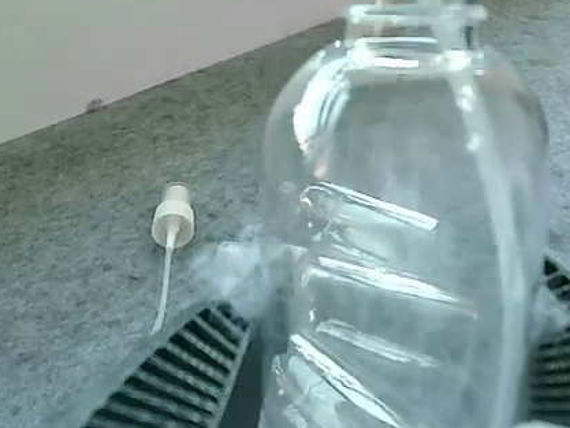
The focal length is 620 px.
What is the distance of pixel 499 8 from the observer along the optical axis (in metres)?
0.613

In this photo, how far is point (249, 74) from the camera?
527mm

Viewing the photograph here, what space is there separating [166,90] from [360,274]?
435 mm

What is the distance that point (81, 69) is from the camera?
478 millimetres

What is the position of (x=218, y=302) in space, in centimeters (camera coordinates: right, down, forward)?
(-1.2, 1.6, 11.6)

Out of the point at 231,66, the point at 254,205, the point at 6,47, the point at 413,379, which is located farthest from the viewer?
the point at 231,66

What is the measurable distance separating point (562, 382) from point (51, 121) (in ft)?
1.511

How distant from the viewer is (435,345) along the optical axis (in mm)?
102

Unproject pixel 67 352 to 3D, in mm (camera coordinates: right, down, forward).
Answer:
(-100, 63, 293)

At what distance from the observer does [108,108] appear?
0.495 metres

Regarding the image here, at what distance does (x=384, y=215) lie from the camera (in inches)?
4.14

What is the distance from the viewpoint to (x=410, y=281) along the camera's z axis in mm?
104

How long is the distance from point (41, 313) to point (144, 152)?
15.3cm

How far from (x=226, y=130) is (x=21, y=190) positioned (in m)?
0.142

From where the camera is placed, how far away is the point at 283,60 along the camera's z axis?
0.546 metres

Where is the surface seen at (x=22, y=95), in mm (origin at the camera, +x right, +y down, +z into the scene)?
(-193, -88, 459)

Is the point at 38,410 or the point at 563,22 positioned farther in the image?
the point at 563,22

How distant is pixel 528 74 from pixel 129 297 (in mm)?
355

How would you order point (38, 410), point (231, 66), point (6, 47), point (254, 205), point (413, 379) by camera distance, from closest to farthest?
point (413, 379) < point (38, 410) < point (254, 205) < point (6, 47) < point (231, 66)

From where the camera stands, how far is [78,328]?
0.996 ft

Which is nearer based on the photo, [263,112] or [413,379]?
[413,379]

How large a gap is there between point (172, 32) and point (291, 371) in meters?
0.450
